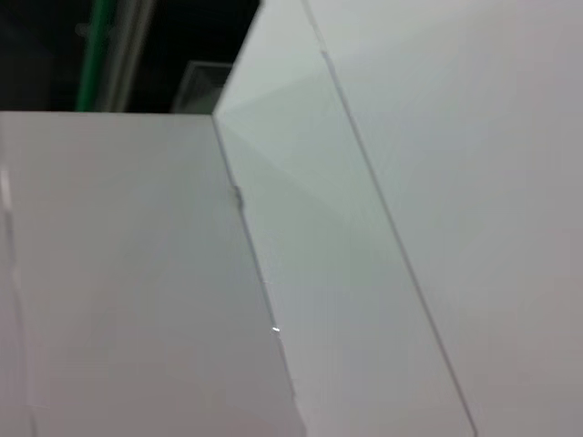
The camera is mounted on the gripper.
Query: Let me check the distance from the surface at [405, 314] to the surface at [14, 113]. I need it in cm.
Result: 73 cm
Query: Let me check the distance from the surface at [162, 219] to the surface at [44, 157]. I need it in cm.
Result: 22 cm
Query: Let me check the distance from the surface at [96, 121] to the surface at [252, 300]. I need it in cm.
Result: 43 cm
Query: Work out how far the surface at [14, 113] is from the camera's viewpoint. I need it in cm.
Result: 94 cm
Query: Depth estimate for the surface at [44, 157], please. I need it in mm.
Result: 933 mm
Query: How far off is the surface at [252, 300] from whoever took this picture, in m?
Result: 0.99 m
